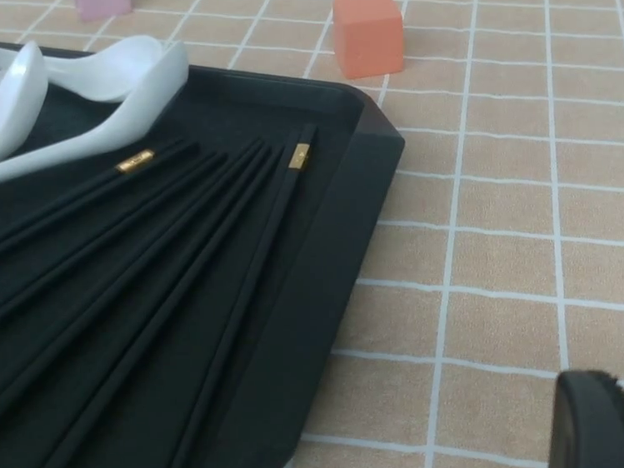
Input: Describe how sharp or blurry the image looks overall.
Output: Slightly soft and grainy
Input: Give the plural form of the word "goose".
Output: The plural of "goose" is "geese".
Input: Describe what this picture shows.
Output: A dark tray holding several sticks and some spoons sits on a checked surface, with two small blocks near the top of the view.
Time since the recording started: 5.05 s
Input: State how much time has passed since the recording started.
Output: 5.05 seconds have passed since the recording started.
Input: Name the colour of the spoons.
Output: White
Input: Please tell me the depth of the surface at 157,16 as seen from the camera. I need it in cm. Leave out the unit.
Output: 56.2
